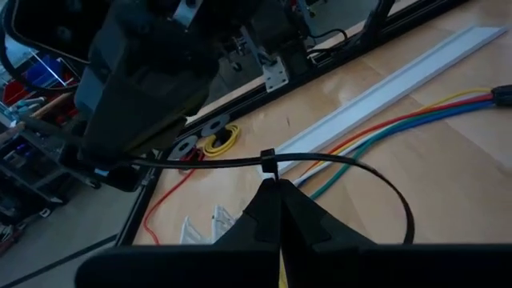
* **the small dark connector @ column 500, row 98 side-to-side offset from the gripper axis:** 9.6 inches right.
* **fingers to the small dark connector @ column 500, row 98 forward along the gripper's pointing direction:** 6.8 inches.
